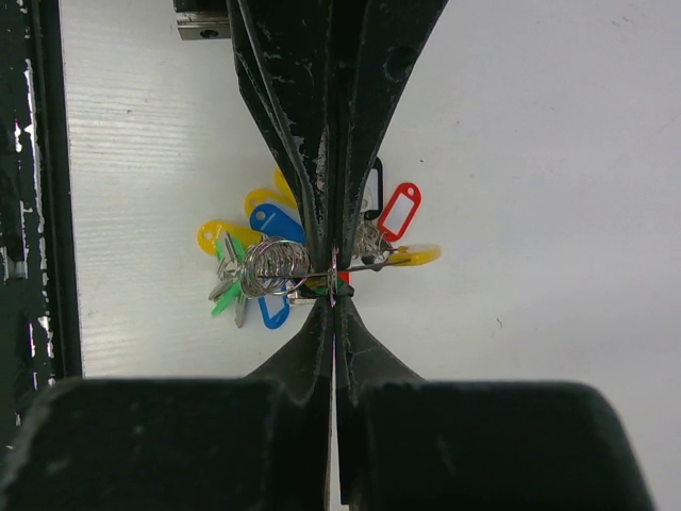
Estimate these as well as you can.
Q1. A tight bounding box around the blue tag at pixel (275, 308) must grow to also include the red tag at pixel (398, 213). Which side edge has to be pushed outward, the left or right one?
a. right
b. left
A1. a

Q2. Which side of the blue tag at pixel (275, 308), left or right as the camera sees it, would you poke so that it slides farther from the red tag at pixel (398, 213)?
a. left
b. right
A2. b

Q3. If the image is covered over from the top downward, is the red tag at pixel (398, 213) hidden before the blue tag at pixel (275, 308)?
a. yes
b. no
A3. a

